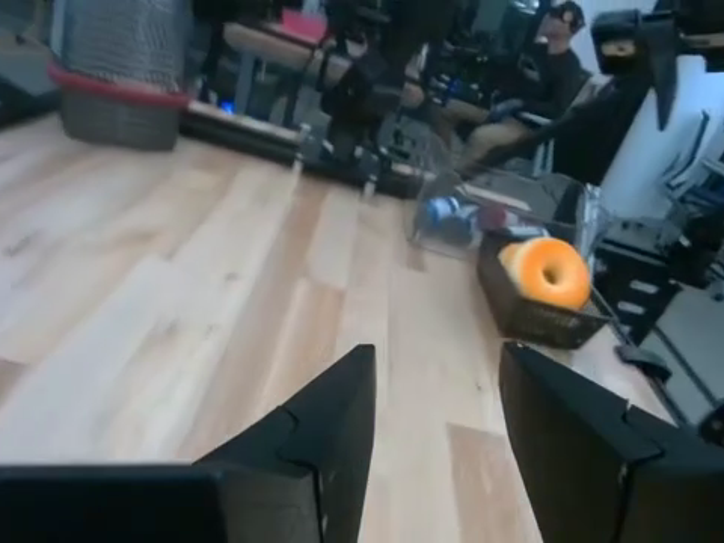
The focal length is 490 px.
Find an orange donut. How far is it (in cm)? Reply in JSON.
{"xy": [549, 266], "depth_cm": 47.7}
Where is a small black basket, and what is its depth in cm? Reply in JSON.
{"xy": [533, 322], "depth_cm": 47.3}
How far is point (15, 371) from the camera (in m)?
0.280
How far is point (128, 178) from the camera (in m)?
0.530
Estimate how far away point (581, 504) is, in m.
0.070
